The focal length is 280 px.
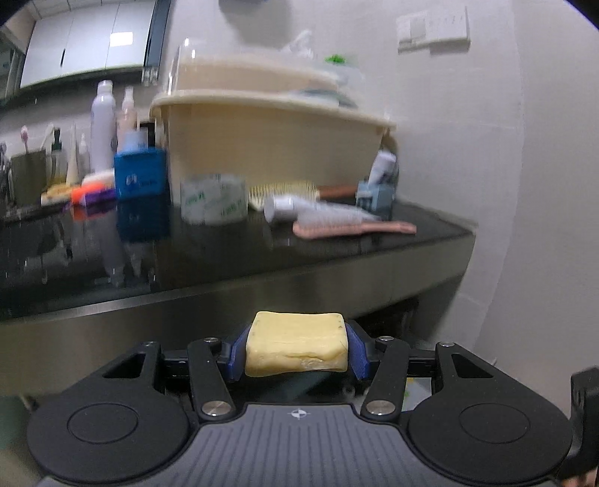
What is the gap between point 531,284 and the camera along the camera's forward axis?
327 mm

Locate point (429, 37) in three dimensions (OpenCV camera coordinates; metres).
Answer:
(0.248, -0.434, 0.366)

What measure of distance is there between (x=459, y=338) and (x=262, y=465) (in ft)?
1.739

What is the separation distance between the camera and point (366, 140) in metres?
0.472

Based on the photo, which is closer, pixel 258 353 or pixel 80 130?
pixel 258 353

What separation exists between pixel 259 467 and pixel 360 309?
0.260 m

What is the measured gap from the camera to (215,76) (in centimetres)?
39.2

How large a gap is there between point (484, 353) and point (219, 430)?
20.49 inches

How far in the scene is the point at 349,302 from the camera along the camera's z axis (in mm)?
275

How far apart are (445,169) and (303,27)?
0.614 metres

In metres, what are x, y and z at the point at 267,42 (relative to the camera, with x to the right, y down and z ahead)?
(-0.091, -0.600, 0.590)

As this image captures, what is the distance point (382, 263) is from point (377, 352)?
192 mm

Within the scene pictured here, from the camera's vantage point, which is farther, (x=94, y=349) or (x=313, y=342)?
(x=94, y=349)

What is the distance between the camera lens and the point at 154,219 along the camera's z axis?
0.994 feet

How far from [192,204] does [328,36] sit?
0.681 meters

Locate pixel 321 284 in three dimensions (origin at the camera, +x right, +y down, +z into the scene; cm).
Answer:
(1.8, 2.0, 24.5)

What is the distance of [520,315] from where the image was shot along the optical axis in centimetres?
34.8

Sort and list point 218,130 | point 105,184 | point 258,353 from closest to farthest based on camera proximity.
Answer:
1. point 258,353
2. point 218,130
3. point 105,184

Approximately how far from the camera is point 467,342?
444 millimetres

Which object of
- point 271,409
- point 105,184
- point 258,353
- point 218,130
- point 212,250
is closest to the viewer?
point 271,409

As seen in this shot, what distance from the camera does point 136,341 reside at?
16.8cm

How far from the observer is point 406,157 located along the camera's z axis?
507mm
